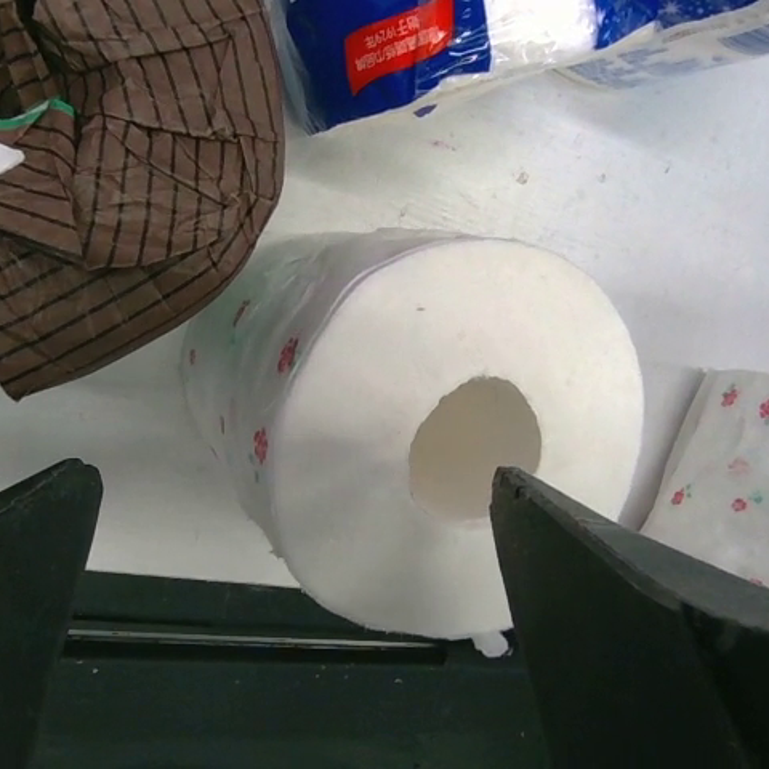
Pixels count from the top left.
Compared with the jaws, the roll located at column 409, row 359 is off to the right.
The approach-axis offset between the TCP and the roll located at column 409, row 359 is 29 mm.
